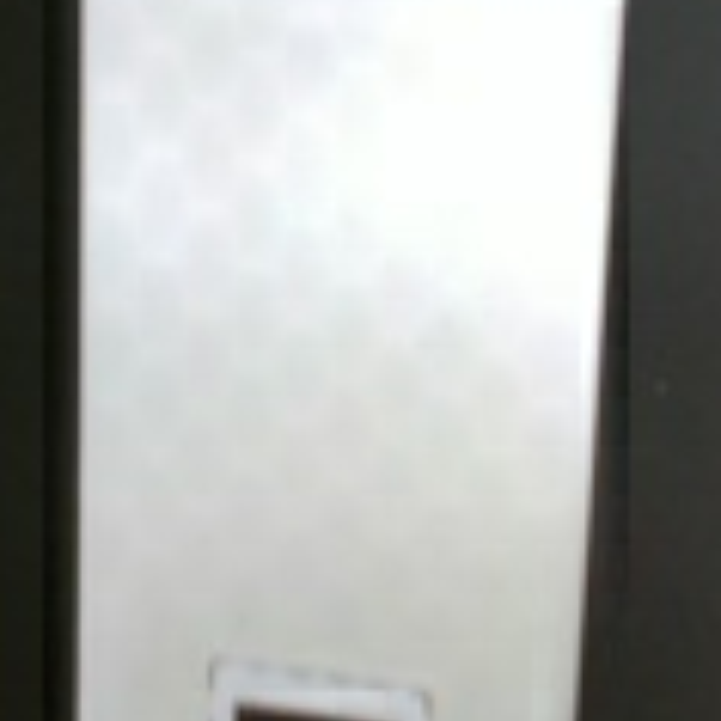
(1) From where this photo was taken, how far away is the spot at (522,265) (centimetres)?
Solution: 10.8 centimeters
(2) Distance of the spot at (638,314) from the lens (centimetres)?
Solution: 13.8 centimeters
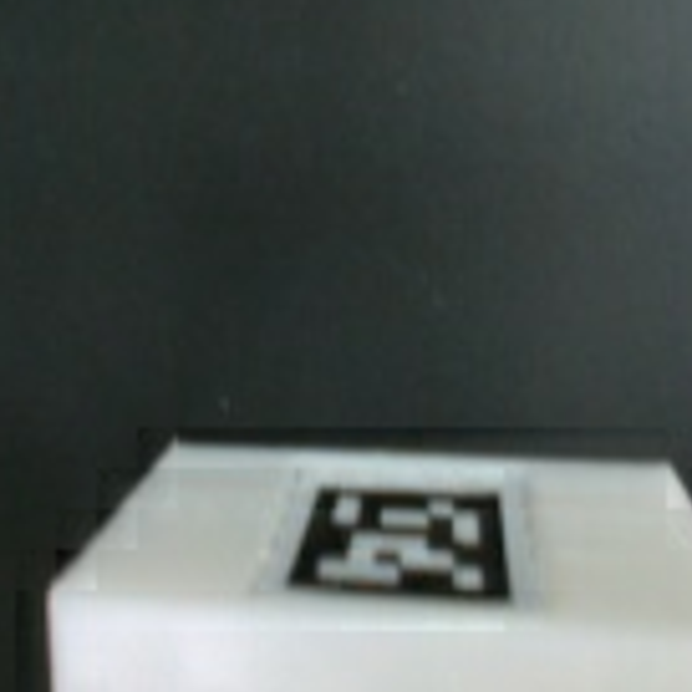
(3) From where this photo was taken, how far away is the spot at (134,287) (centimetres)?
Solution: 9.8 centimeters
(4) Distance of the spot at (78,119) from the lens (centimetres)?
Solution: 9.7 centimeters
